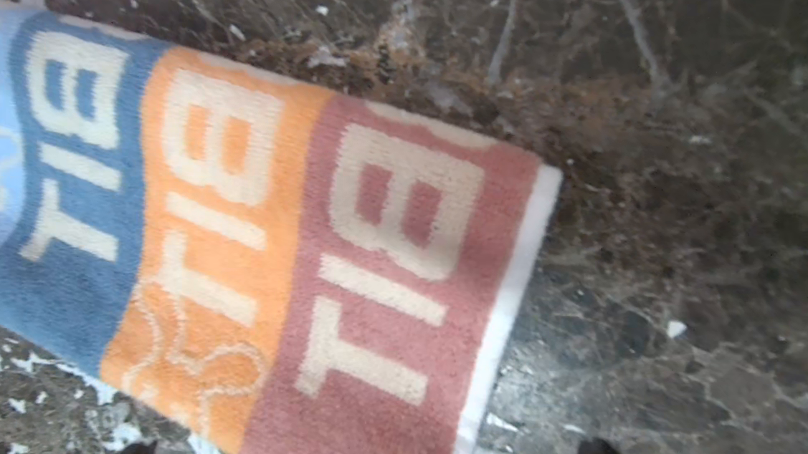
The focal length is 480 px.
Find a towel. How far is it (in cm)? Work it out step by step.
Position in the image: (262, 245)
Endpoints: (134, 397), (239, 63)
Size in the image = sqrt((239 - 134)^2 + (397 - 63)^2) = 350 px
Actual size: about 11.9 cm
Depth = focal length * actual size / size in the image = 480 * 11.9 / 350 = 16.3 cm
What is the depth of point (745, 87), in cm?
12.5
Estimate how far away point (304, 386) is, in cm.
16.2
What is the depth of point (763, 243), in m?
0.128
